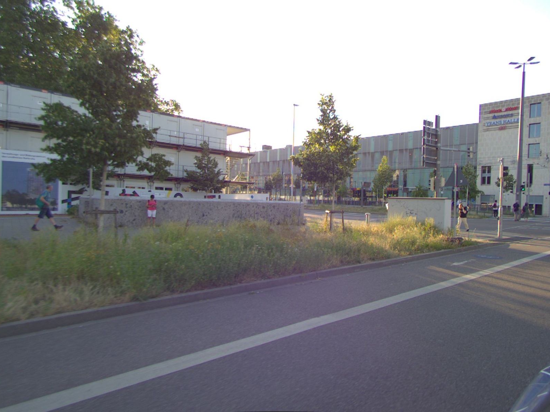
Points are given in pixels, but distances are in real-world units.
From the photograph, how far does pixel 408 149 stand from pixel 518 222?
5507 centimetres

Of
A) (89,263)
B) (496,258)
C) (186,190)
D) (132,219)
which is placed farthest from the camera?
(186,190)

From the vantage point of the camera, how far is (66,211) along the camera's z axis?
23575mm

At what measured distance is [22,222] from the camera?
1606cm

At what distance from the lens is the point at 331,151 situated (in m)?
14.4

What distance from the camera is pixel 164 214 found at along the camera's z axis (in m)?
17.0

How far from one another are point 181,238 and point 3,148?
21.6 meters

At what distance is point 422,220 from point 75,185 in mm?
22840

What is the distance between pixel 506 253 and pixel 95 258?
10833 millimetres

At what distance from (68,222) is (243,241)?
41.6 feet

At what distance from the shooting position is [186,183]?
31.7m

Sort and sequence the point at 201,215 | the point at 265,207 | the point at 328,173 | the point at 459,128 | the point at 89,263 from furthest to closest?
the point at 459,128 → the point at 265,207 → the point at 201,215 → the point at 328,173 → the point at 89,263

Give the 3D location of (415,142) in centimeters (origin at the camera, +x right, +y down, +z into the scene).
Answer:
(3200, -1390, 7709)

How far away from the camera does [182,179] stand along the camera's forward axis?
3144 centimetres

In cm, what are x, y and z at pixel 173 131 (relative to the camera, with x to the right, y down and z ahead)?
(-910, -648, 3075)

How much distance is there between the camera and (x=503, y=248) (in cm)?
1147

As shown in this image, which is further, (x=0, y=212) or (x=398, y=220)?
(x=0, y=212)

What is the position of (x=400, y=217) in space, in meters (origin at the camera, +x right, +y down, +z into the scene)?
(5.77, 0.49, 15.58)

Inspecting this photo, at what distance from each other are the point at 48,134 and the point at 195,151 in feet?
82.9

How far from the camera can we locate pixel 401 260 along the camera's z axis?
8798 millimetres

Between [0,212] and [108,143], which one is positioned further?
[0,212]

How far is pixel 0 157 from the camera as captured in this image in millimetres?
21838

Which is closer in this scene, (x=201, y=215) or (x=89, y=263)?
(x=89, y=263)
